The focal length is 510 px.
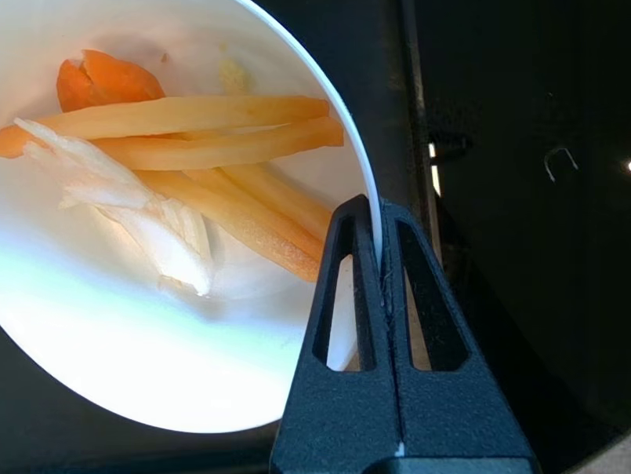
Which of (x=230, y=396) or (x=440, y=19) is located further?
(x=440, y=19)

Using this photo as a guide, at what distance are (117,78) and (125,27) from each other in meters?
0.016

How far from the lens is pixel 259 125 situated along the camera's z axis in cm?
14.3

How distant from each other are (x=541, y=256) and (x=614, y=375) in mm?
79

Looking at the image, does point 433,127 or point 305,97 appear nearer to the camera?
point 305,97

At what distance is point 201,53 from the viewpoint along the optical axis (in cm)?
14.5

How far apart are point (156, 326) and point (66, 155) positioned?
0.060m

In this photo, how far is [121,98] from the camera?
0.147m

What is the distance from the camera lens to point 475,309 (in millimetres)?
241

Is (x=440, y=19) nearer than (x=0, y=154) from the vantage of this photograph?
No

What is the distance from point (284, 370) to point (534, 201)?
0.139m

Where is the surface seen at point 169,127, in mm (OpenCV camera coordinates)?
(-40, -30, 141)

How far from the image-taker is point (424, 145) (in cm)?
21.0

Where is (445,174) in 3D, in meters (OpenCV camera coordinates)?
(0.057, -0.027, 0.219)

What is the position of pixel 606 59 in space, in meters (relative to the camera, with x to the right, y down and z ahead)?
(0.119, -0.073, 0.200)

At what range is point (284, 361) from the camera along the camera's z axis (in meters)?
0.156

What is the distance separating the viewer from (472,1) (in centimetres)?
19.5

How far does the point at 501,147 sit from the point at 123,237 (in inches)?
6.15

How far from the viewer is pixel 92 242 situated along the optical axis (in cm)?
16.7

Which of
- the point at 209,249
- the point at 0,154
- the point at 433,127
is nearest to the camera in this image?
the point at 0,154

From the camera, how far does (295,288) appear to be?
0.544 feet

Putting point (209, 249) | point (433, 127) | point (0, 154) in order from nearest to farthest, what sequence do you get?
point (0, 154) < point (209, 249) < point (433, 127)

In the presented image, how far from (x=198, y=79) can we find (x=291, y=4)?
6.3 centimetres
